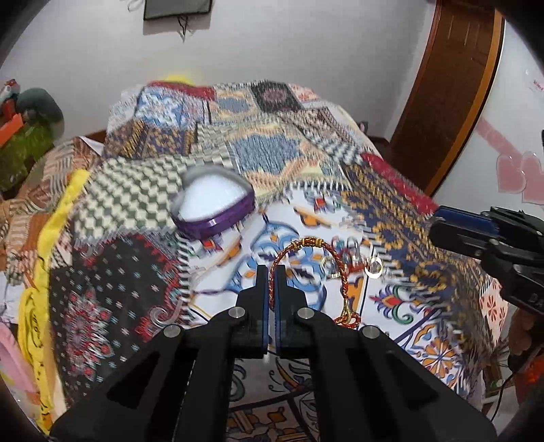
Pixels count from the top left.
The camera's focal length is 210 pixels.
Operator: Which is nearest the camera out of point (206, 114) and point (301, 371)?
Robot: Point (301, 371)
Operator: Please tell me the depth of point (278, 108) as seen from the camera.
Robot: Approx. 639 mm
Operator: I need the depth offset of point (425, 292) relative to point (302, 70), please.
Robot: Approx. -1099 mm
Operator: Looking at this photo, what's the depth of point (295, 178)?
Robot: Approx. 283 mm
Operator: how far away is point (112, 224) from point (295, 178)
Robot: Approx. 261 mm
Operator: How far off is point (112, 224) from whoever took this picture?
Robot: Approx. 220 mm
